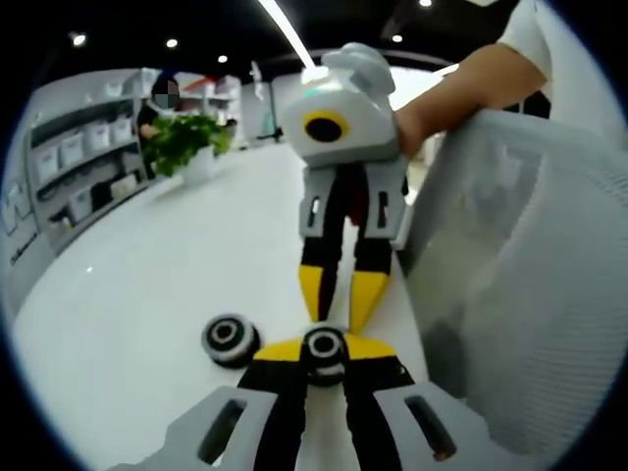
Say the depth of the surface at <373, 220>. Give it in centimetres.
13.5 cm
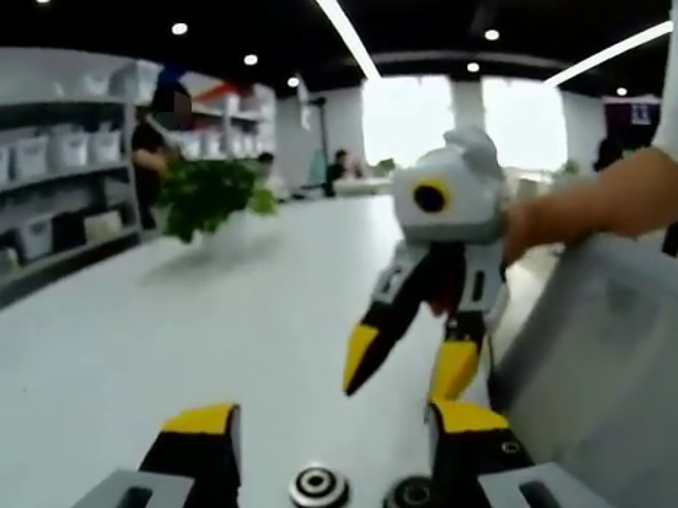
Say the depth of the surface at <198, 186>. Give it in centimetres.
70.4 cm
